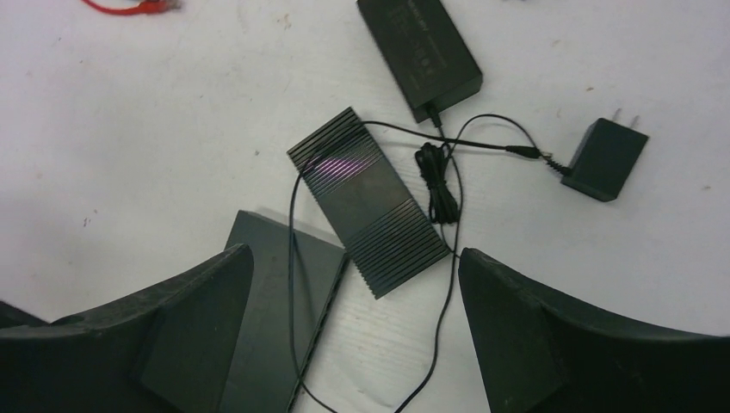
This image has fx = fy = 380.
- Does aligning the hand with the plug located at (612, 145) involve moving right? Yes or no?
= Yes.
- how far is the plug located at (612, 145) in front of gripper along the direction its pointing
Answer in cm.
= 11.4
